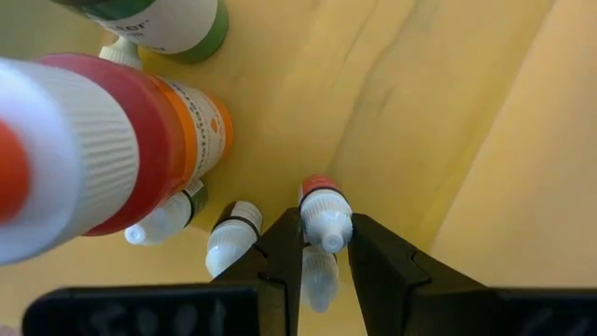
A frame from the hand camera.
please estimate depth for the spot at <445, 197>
Maybe 5.7 inches.

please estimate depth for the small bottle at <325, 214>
Maybe 3.7 inches.

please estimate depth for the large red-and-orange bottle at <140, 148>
Maybe 2.0 inches.

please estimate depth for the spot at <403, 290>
Maybe 2.6 inches.

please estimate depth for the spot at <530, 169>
Maybe 5.7 inches.

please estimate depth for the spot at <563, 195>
Maybe 5.8 inches.

